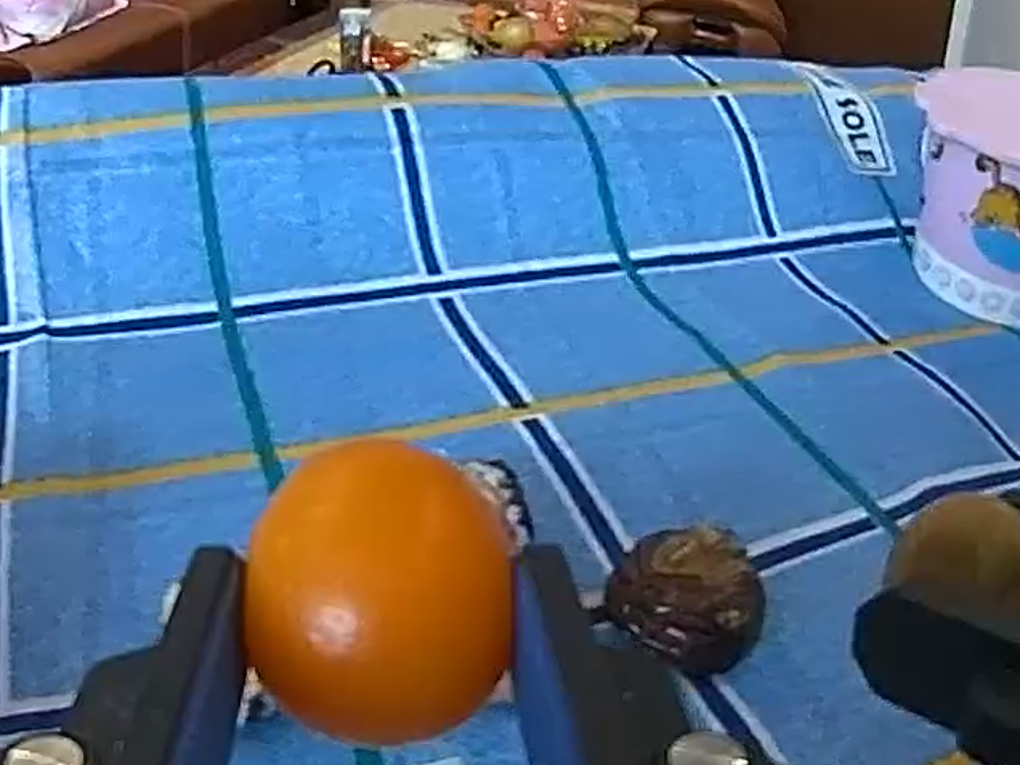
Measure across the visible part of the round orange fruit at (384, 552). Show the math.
Actual size: about 3.8 cm
Opposite edges: (361, 745), (399, 438)
Size in pixels = sqrt((399 - 361)^2 + (745 - 438)^2) = 309 px
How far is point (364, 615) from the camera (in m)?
0.105
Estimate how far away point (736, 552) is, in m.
0.213
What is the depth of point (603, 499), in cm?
25.8
